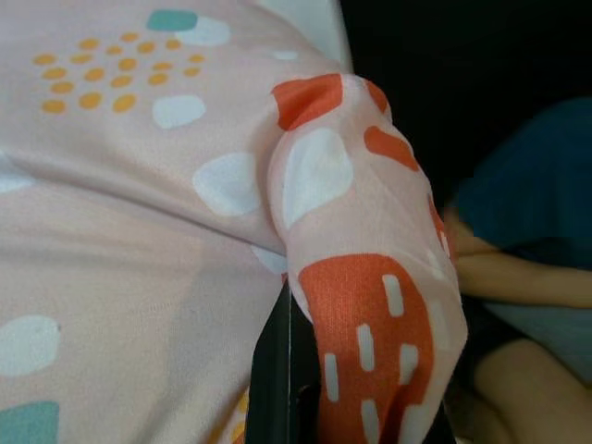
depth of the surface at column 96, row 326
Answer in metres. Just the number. 0.097
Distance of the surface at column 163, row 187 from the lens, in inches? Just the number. 4.3
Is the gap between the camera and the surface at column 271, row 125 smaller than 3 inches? no
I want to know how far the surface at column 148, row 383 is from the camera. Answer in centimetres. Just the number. 9.2
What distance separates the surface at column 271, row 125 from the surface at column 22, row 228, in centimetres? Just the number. 7.7
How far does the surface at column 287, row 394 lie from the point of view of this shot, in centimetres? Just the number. 6.3
